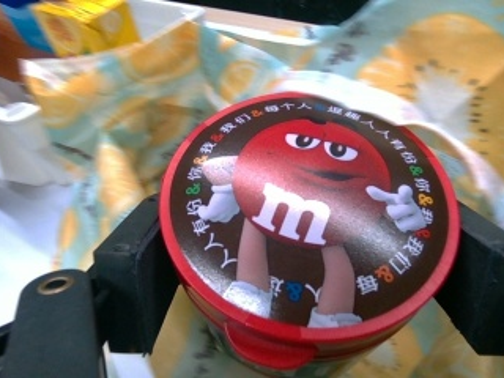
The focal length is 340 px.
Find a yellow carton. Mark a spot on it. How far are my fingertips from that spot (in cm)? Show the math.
Where the fingertips would meet: at (293, 208), depth ~ 11.2 cm
Yellow carton: at (87, 27), depth ~ 23.8 cm
Forward = object depth - fingertip depth = 23.8 - 11.2 = 12.6 cm
Right of the fingertips ~ -13.4 cm
Down from the fingertips ~ -11.9 cm
Total distance = sqrt(forward**2 + right**2 + down**2) = sqrt(12.6**2 + (-13.4)**2 + (-11.9)**2) = 21.9 cm
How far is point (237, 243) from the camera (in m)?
0.07
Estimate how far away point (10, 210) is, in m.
0.26
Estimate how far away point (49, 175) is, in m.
0.26
